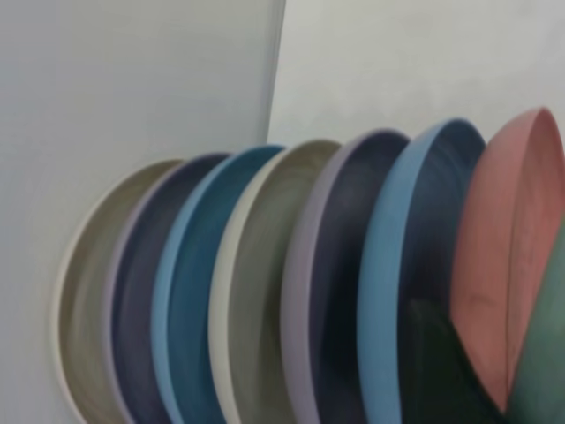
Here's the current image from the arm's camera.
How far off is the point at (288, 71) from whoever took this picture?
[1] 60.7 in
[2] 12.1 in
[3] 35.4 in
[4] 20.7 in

4

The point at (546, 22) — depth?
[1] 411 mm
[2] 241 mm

1

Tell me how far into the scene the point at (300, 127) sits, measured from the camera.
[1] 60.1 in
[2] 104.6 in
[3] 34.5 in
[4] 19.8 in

4

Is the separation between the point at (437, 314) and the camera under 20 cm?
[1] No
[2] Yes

2

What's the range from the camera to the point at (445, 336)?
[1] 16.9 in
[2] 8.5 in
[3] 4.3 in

3

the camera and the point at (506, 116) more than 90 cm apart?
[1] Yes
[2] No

2

